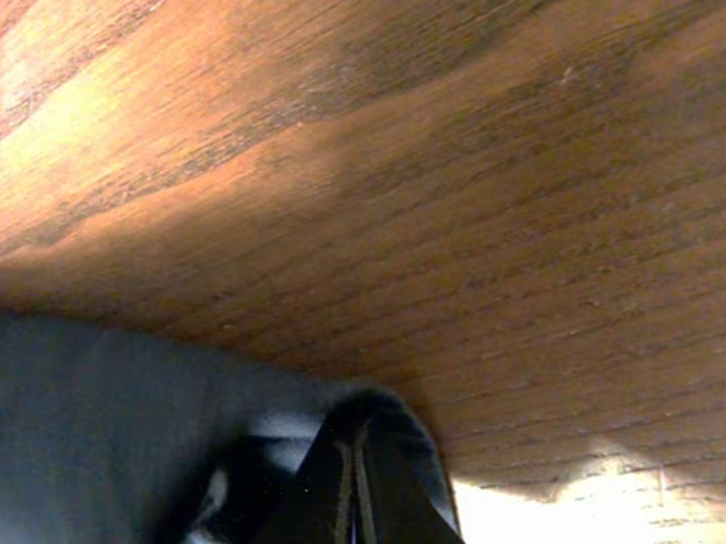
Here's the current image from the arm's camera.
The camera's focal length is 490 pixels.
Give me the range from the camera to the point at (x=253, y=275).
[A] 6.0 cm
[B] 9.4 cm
[B]
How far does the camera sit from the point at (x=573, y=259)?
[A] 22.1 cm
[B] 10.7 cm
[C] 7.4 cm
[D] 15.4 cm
[C]
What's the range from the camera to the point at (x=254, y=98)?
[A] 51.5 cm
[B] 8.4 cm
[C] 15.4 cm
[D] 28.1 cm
[B]
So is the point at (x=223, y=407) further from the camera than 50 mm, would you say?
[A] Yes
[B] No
[A]
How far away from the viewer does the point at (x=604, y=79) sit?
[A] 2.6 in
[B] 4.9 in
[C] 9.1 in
[A]
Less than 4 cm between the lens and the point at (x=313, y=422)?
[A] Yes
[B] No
[B]
